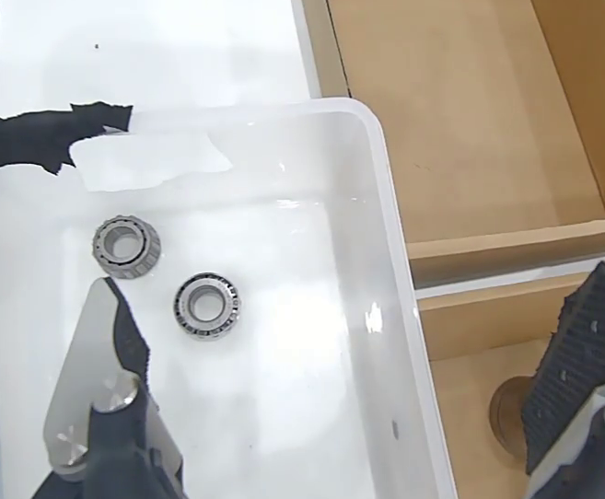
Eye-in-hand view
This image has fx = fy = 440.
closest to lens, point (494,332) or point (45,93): point (494,332)
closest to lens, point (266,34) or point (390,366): point (390,366)
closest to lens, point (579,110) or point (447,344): point (447,344)
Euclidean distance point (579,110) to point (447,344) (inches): 8.7
